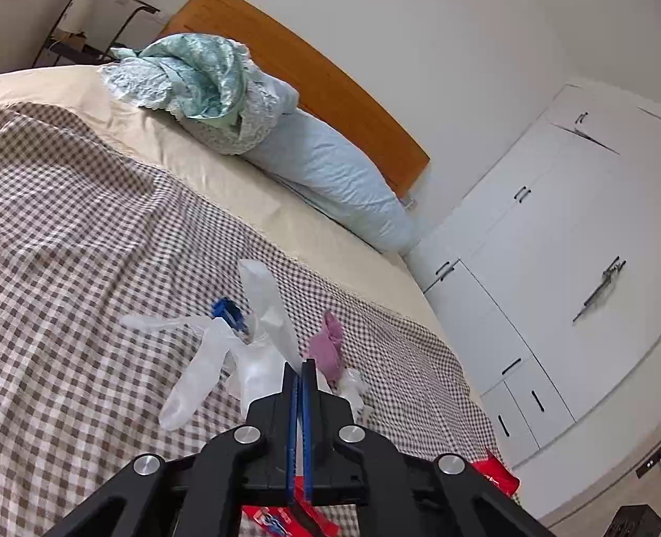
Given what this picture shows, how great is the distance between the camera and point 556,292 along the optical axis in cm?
137.2

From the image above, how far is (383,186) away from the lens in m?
1.38

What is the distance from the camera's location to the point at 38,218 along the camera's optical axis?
24.2 centimetres

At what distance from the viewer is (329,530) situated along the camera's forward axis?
0.23 m

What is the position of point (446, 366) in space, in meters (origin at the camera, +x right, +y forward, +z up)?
(0.366, 0.930, -0.296)

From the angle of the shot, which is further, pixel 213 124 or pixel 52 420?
pixel 213 124

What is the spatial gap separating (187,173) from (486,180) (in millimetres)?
2166

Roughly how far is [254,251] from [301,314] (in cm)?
15.9

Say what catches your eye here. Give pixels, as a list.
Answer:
- glove (207,358)

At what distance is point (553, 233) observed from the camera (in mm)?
1536

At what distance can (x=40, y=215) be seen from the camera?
9.74 inches

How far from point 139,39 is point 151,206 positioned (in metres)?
1.34

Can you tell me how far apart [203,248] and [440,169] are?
6.587ft

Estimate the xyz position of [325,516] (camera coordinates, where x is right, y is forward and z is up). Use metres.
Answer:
(0.002, 0.264, -0.257)

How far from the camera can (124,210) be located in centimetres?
37.9

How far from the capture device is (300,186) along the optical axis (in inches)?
46.48

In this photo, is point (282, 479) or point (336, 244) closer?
point (282, 479)

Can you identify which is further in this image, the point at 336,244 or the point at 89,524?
the point at 336,244
